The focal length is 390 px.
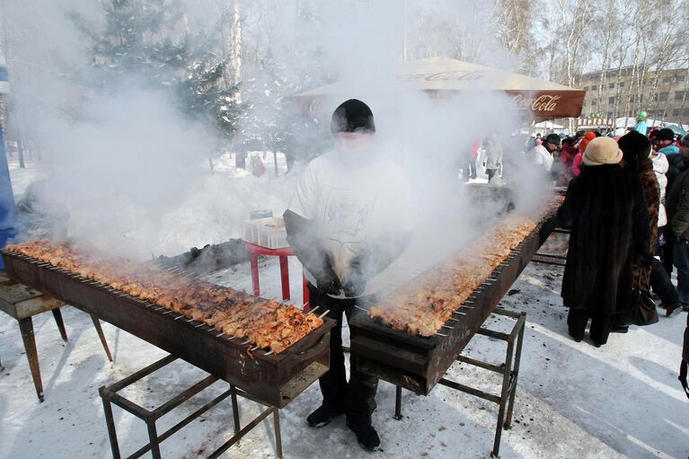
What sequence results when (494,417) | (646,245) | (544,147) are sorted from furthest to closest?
(544,147) → (646,245) → (494,417)

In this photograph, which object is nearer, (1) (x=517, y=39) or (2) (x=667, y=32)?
(1) (x=517, y=39)

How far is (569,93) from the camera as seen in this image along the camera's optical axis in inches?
217

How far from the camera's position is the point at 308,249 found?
2.77m

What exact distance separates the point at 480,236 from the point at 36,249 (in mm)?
4284

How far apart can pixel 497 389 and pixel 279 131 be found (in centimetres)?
1036

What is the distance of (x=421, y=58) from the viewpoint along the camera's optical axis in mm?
6742

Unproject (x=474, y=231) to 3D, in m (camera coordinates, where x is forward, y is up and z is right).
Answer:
(5.05, -0.02, 1.67)

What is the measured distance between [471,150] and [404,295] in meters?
13.7

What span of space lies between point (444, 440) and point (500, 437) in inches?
15.8

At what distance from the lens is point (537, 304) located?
207 inches

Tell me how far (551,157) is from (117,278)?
29.4 feet

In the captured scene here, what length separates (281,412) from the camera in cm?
325

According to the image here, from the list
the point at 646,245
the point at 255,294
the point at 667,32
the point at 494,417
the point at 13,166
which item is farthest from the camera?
the point at 667,32

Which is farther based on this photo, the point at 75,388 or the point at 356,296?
the point at 75,388

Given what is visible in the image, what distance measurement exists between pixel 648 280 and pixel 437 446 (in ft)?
10.3

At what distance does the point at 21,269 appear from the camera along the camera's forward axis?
3402 millimetres

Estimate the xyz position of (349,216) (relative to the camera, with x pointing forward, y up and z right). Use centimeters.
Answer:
(267, 9, 4)

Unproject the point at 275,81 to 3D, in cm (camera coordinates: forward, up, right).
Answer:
(670, 253, -118)

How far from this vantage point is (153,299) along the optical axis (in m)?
2.54

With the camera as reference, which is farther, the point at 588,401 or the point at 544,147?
the point at 544,147

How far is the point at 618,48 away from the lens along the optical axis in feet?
85.5

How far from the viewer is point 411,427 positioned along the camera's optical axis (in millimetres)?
3059
